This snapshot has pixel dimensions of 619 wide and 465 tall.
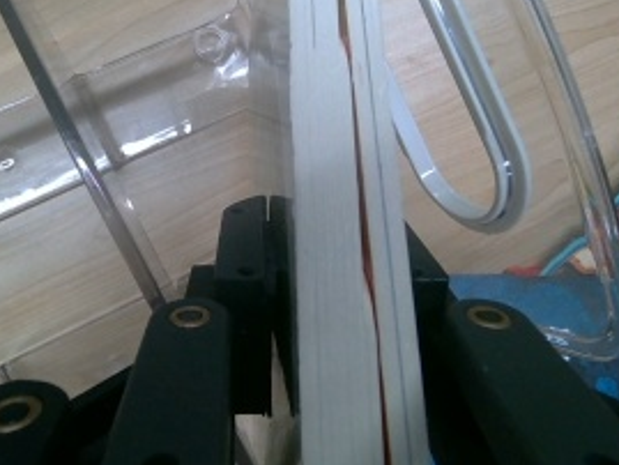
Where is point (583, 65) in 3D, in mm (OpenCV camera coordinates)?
(140, -86, 273)

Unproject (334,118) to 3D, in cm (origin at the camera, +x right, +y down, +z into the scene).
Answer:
(0.4, -1.8, 8.0)

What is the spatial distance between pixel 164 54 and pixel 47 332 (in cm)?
13.2

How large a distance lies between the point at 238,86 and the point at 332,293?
0.17 m

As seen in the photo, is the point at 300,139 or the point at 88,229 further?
the point at 88,229

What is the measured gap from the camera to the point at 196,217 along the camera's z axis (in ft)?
0.72

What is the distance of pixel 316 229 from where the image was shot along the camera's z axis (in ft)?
0.25

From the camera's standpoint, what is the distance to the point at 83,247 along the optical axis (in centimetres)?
20.7

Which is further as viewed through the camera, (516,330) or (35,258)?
(35,258)

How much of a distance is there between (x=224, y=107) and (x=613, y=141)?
20.4 centimetres

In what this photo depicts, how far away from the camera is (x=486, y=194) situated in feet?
0.85

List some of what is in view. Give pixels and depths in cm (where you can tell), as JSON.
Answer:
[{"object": "clear acrylic book holder", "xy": [35, 173]}, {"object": "upright picture book", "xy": [339, 242], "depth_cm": 7.5}]

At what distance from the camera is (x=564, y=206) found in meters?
0.27

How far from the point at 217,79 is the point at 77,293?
0.371ft

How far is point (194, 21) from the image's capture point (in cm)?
21.9

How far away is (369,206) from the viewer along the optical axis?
0.255 feet

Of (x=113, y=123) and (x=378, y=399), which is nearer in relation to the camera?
(x=378, y=399)

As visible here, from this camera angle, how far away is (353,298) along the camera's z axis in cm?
7.3
